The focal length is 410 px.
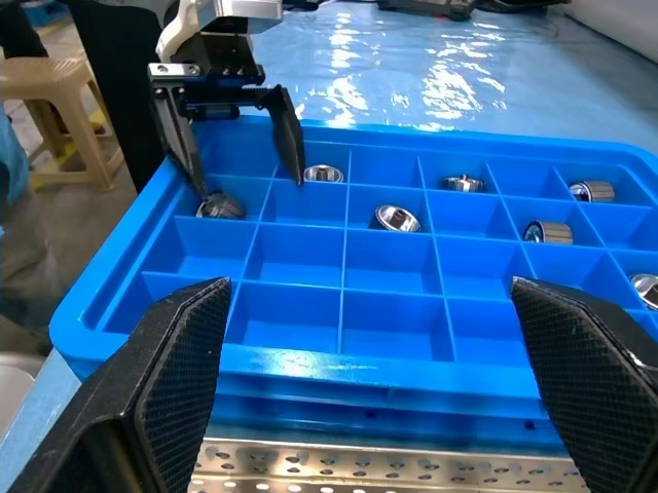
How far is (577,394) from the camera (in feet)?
0.25

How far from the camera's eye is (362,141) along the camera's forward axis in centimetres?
31.5

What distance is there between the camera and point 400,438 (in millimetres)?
187

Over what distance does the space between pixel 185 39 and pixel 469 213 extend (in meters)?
0.23

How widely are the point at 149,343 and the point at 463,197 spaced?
0.26m

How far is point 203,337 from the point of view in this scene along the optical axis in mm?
82

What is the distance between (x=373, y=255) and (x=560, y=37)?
2.542ft

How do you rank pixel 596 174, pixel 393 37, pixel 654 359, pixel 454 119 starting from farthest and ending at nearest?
pixel 393 37 → pixel 454 119 → pixel 596 174 → pixel 654 359

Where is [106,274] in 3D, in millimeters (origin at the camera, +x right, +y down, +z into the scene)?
(-104, 13, 192)

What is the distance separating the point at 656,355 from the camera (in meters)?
0.06

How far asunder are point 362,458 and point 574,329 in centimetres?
12.2

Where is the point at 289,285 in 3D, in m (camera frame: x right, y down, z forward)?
(-0.019, 0.020, 0.214)

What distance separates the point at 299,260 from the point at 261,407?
10.8 cm

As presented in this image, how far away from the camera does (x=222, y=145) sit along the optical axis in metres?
0.32

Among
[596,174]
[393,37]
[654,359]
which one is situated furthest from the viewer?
[393,37]

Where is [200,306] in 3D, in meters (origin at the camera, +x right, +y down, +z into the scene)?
(-0.025, 0.012, 0.082)

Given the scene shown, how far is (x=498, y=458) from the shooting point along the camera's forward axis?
0.541 feet

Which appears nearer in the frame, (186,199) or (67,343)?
(67,343)

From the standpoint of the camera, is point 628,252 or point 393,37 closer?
point 628,252

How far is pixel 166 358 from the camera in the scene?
0.07m

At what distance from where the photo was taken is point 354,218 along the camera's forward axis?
297 millimetres

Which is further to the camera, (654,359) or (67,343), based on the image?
(67,343)

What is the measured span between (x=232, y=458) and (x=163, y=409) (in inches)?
4.87
